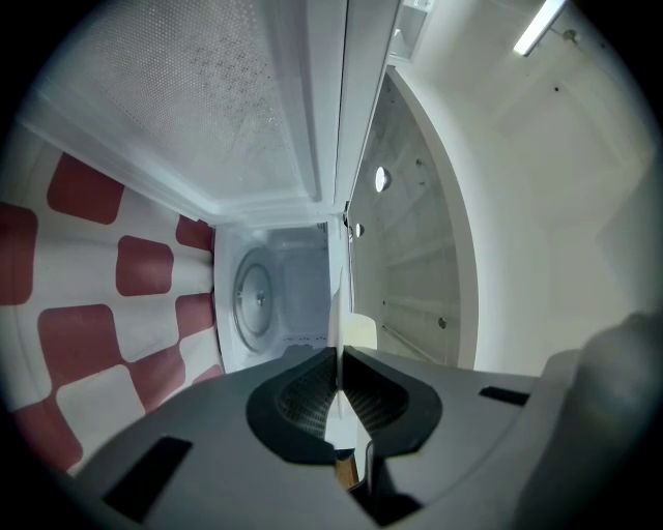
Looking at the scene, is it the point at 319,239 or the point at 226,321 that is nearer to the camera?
the point at 226,321

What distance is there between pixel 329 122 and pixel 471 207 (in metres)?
1.614

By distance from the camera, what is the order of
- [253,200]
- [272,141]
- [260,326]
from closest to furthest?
[272,141] → [253,200] → [260,326]

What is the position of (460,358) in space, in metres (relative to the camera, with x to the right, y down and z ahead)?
(1.175, 0.842, 1.081)

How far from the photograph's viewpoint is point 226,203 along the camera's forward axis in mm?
190

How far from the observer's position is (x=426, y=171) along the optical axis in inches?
101.33

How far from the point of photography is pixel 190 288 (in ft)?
0.647

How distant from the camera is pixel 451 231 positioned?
2.303m

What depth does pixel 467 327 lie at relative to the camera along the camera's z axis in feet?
3.461

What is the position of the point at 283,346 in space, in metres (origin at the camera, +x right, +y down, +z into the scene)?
(-0.142, 0.227, 0.411)

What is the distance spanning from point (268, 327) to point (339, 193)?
376 mm

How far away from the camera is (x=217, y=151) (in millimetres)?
105

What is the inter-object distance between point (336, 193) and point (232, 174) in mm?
121

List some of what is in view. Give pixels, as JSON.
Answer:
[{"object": "glass turntable", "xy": [253, 299]}, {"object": "food", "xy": [359, 329]}]

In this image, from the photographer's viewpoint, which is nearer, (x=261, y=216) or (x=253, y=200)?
(x=253, y=200)

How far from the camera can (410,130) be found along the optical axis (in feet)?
8.448

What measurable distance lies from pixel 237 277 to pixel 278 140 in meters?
0.241

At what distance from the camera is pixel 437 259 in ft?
8.956
